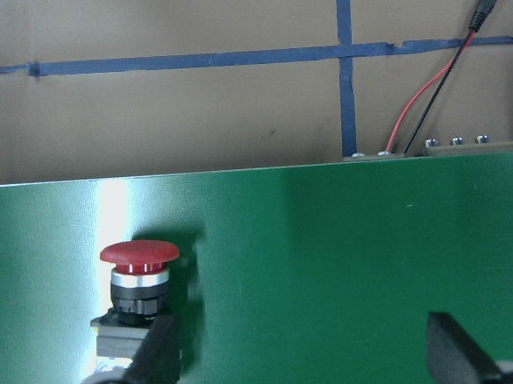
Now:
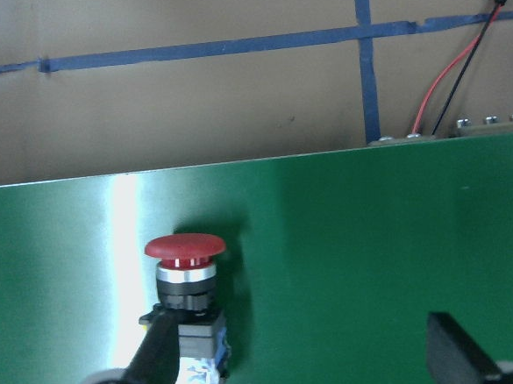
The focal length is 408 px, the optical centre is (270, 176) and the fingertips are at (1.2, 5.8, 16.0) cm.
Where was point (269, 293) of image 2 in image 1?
[226, 299]
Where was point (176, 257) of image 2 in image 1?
[130, 262]
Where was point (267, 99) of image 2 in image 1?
[249, 111]
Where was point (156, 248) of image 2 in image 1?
[111, 254]
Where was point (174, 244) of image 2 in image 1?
[130, 250]
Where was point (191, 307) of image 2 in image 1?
[141, 311]
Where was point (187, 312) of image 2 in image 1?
[137, 316]
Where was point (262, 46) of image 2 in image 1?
[247, 60]
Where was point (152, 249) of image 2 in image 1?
[107, 254]
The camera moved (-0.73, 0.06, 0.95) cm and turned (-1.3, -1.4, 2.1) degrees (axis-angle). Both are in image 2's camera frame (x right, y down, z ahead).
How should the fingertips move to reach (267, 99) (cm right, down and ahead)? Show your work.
Match in image 1: (249, 111)
Lens distortion: small, but the parallax is too slight for a reliable depth
Estimated depth ≈ 29.1 cm
Right of the camera = (x - centre x) × depth / focal length = (267 - 270) × 29.1 / 408 = -0.2 cm
Down from the camera = (y - centre y) × depth / focal length = (99 - 176) × 29.1 / 408 = -5.5 cm
From the fingertips = (right, down, depth) - fingertips = (-0.2, -5.5, 29.1) - (1.2, 5.8, 16.0) = (-1.4, -11.3, 13.1) cm
Between the fingers? no
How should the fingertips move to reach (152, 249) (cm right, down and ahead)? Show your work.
Match in image 1: (107, 254)
Lens distortion: too large to triangulate
Estimated depth ≈ 20.4 cm
Right of the camera = (x - centre x) × depth / focal length = (152 - 270) × 20.4 / 408 = -5.9 cm
Down from the camera = (y - centre y) × depth / focal length = (249 - 176) × 20.4 / 408 = 3.6 cm
From the fingertips = (right, down, depth) - fingertips = (-5.9, 3.6, 20.4) - (1.2, 5.8, 16.0) = (-7.1, -2.2, 4.4) cm
Between the fingers? no
